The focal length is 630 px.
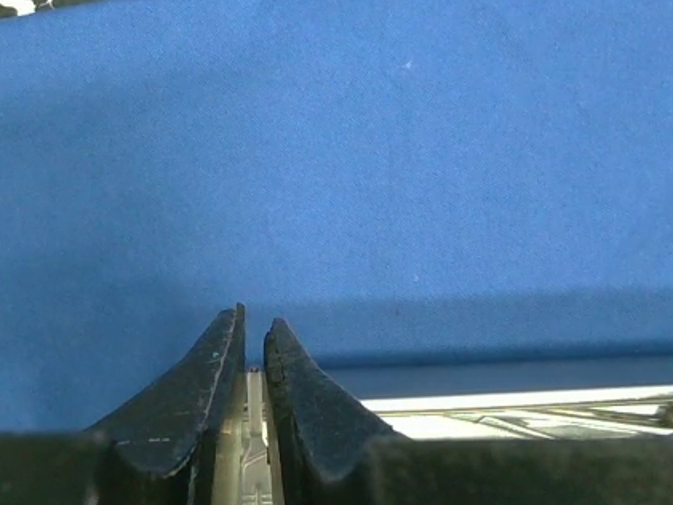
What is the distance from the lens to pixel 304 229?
20.1 centimetres

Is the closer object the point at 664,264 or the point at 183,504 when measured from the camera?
the point at 183,504

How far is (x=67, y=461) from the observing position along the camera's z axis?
1.29 inches

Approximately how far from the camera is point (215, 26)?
0.187 metres

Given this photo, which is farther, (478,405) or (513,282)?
(513,282)

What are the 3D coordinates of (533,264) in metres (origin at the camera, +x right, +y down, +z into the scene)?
(0.064, 0.004, 0.215)

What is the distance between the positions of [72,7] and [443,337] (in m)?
0.158

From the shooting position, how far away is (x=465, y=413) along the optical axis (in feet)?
0.707

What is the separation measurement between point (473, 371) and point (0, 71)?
175mm

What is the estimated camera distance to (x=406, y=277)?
0.209 m

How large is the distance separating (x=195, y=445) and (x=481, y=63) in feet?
0.540

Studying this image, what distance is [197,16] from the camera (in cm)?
18.6

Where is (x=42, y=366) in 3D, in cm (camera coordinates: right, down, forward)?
(-9.6, 3.7, 19.4)

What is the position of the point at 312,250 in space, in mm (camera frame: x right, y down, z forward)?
(-8, -1, 203)

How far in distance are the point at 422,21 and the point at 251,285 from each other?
0.098 metres

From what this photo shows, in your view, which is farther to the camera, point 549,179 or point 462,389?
point 549,179

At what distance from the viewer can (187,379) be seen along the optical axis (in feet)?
0.324

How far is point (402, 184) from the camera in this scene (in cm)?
20.4

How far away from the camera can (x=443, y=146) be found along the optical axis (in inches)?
8.02

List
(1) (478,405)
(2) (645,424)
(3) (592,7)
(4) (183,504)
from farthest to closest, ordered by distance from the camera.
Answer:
(2) (645,424) > (3) (592,7) > (1) (478,405) > (4) (183,504)

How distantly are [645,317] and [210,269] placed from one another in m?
0.147

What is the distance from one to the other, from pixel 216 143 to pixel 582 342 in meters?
0.140

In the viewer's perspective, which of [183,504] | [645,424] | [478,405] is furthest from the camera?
[645,424]
